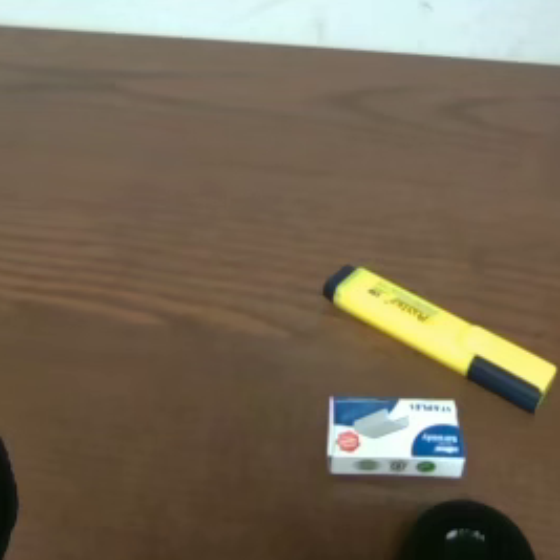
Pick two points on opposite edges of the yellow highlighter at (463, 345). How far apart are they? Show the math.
Real span ≈ 11.3 cm
Endpoints: (335, 275), (546, 391)
Apparent span = √((546 - 335)² + (391 - 275)²) = 241 px
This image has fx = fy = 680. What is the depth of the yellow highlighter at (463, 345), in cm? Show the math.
Depth = focal length × real span / apparent span = 680 × 11.3 / 241 = 31.9 cm
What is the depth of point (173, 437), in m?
0.283
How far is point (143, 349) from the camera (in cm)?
32.1
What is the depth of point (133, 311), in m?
0.341
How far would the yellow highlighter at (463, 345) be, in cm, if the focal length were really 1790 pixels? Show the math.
Depth = focal length × real span / apparent span = 1790 × 11.3 / 241 = 83.9 cm
